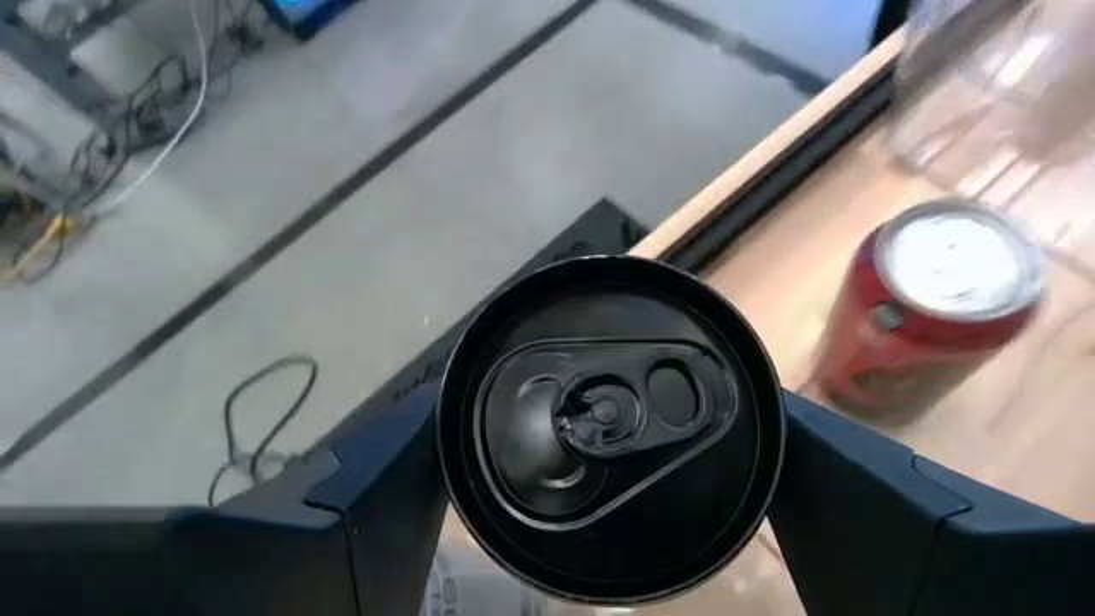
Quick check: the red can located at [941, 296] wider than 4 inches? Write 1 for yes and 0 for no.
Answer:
0
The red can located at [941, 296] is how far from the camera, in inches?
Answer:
8.0 inches
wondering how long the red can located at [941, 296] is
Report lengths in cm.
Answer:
11.9 centimeters
